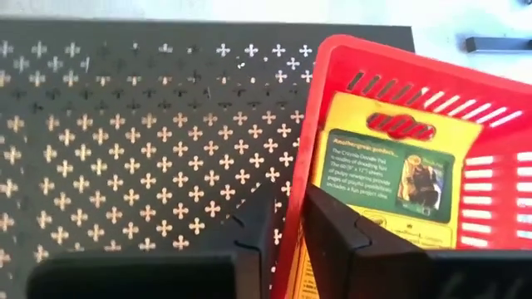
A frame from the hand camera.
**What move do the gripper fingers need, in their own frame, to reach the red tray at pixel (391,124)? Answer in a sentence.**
The red tray at pixel (391,124) is 50mm to the right, 21mm up and 29mm forward.

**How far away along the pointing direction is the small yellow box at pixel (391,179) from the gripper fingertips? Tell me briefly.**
19mm forward.

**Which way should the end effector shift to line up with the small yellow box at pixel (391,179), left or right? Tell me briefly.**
My answer: right.

